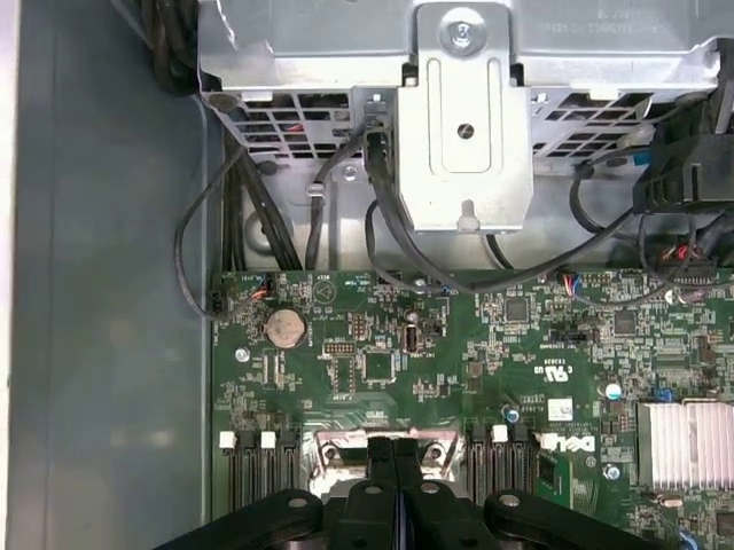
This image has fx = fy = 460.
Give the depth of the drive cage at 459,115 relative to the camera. Seen from the camera, the drive cage at 459,115 lies at a depth of 163 mm.
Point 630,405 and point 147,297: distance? Point 630,405 and point 147,297 sit about 242 mm from each other.
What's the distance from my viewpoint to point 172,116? From where the picture was taken, point 172,116 is about 200 mm away.
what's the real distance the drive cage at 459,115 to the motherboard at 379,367 The vector from the drive cage at 459,115 to the motherboard at 379,367 has a length of 134 mm.
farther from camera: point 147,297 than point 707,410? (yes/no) no
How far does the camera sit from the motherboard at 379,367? The motherboard at 379,367 has a depth from the camera of 241 mm.
